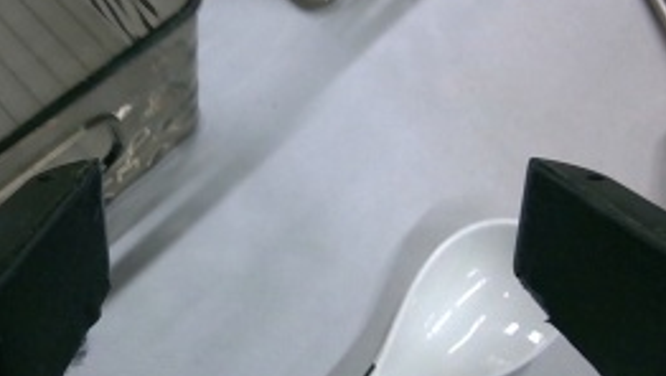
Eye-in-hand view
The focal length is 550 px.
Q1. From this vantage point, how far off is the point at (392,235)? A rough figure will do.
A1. 19 cm

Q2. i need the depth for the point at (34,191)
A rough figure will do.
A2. 8 cm

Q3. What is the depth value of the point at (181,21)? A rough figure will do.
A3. 12 cm

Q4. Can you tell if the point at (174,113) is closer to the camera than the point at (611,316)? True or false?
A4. false

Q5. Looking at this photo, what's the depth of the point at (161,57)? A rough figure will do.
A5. 12 cm

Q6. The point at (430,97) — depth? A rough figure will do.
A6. 21 cm

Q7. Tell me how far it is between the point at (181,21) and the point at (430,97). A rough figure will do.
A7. 12 cm

